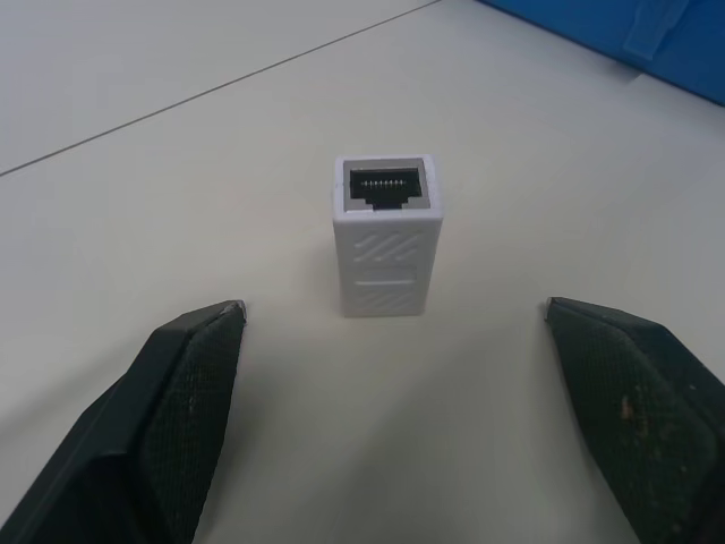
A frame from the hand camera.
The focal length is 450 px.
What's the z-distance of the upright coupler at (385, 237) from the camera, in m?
Somewhere near 0.09 m.
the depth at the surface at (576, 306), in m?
It's 0.09 m away.
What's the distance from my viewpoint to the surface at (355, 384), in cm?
That's 10 cm.
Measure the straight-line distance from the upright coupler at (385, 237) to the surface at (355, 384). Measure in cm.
About 3 cm, straight-line.
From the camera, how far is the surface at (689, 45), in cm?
That's 16 cm.
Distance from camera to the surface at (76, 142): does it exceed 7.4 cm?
Yes.
